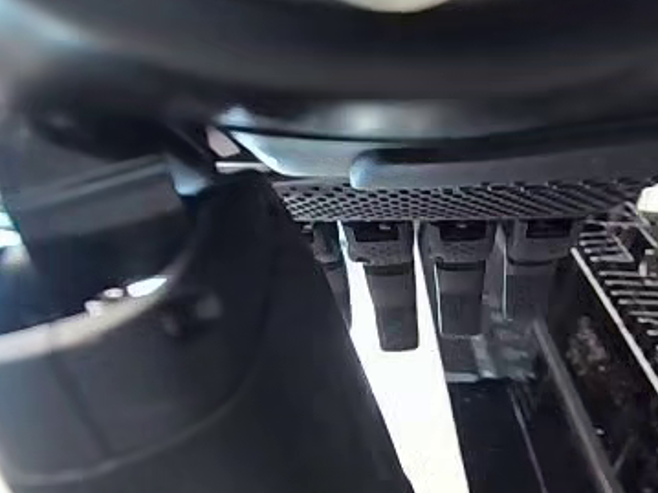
Query: What depth does the camera see the spot at (112, 123) at?
Result: 5.6cm
Query: What distance separates the spot at (413, 153) from the camera?
Result: 6.5cm
Query: The spot at (341, 77) is how far from the spot at (499, 140)?
Result: 2.0cm
Query: Any idea how far the spot at (413, 153) is from the spot at (208, 204)?
Result: 2.4cm
Query: What's the z-distance of the spot at (499, 140) from the camera?
Result: 6.1cm
Query: Could you estimate how far the spot at (341, 77) is from the camera?
Result: 5.3cm
Query: What's the camera's distance to the spot at (208, 204)?
Result: 5.9cm
